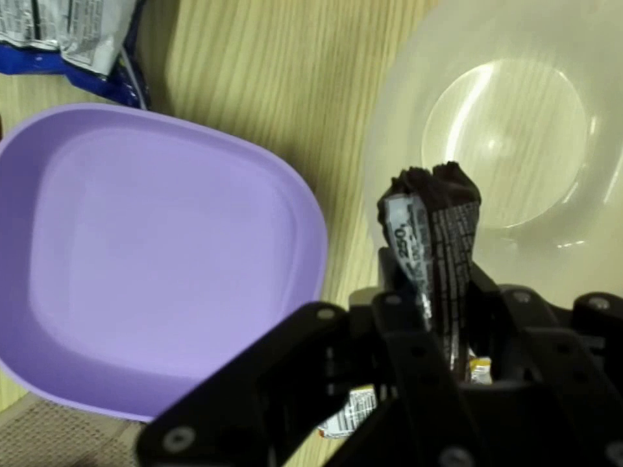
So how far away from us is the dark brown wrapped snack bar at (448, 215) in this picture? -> About 13.9 cm
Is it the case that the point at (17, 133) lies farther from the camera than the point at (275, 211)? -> No
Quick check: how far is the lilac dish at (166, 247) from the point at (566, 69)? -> About 26.2 cm
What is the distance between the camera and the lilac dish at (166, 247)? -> About 29.4 cm
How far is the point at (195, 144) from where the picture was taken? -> About 27.4 cm
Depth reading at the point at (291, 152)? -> About 28.2 cm
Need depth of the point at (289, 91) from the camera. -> About 27.1 cm
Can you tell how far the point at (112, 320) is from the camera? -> About 30.7 cm
